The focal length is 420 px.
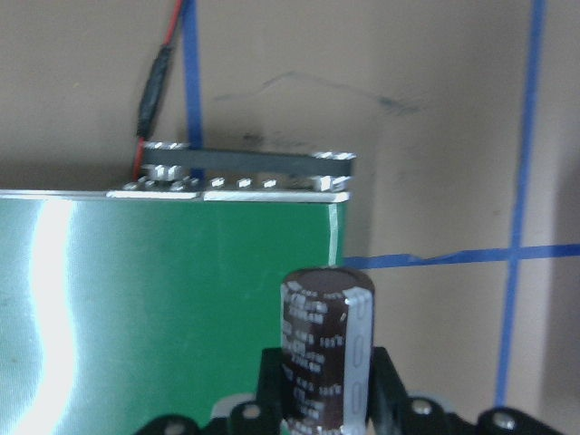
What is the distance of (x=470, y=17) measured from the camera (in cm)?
28.1

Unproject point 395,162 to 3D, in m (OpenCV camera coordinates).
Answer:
(0.071, -0.037, 0.296)

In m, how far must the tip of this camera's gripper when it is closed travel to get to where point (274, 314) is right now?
0.079

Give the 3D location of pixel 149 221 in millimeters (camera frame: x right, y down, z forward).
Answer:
(-76, 4, 218)

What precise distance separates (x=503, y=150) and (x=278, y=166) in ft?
0.582

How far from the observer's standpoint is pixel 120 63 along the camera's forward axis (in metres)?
0.264

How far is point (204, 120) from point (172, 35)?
0.055 meters

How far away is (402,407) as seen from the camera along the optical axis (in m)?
0.112

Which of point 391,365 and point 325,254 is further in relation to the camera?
point 325,254

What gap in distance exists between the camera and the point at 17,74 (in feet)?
0.848

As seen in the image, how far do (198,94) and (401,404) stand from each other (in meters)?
0.224

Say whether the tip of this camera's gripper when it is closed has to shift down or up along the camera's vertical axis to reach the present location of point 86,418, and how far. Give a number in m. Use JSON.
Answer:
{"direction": "down", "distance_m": 0.055}

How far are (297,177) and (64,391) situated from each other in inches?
6.95

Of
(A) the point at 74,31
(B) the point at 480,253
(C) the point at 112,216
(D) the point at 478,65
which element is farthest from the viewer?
(B) the point at 480,253

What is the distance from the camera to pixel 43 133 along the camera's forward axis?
10.51 inches

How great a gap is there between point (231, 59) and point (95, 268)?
15.2cm

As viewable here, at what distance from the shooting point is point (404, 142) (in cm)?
29.4

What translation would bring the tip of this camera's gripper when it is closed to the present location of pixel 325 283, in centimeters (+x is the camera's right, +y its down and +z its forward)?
(-0.1, -3.9, -2.9)

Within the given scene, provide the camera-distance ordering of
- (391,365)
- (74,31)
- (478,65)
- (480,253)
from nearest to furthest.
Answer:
1. (391,365)
2. (74,31)
3. (478,65)
4. (480,253)

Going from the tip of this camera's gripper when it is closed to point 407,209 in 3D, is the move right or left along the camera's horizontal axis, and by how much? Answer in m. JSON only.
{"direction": "right", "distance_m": 0.070}

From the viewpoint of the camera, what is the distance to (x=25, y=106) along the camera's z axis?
0.263 m

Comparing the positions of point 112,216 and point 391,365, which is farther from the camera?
point 112,216

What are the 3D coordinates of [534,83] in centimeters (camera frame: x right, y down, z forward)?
(16.9, -9.3, 29.5)

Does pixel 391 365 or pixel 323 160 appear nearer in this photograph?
pixel 391 365

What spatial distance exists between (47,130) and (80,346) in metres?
0.138

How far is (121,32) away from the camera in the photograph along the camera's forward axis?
0.260m

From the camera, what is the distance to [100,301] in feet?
0.735
